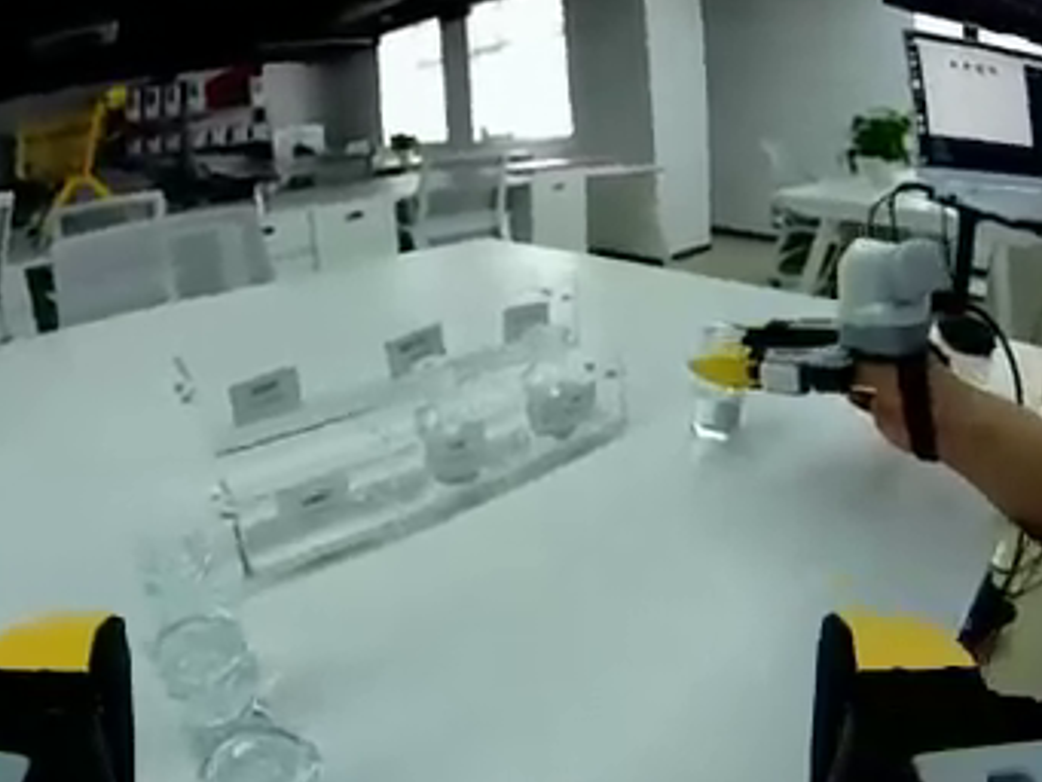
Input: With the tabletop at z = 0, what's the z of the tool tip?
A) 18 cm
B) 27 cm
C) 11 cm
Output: A)
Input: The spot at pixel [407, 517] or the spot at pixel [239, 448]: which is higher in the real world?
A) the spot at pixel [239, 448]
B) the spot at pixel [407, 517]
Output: A)
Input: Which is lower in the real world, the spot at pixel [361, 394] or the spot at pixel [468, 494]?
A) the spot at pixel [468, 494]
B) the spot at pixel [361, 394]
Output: A)
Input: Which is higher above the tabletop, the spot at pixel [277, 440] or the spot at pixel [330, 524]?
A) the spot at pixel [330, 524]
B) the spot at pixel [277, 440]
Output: B)
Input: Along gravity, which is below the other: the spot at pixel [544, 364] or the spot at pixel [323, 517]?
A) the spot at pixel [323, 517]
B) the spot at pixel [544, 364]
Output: A)
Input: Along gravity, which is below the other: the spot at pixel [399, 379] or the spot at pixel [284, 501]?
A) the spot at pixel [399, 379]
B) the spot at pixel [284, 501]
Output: B)
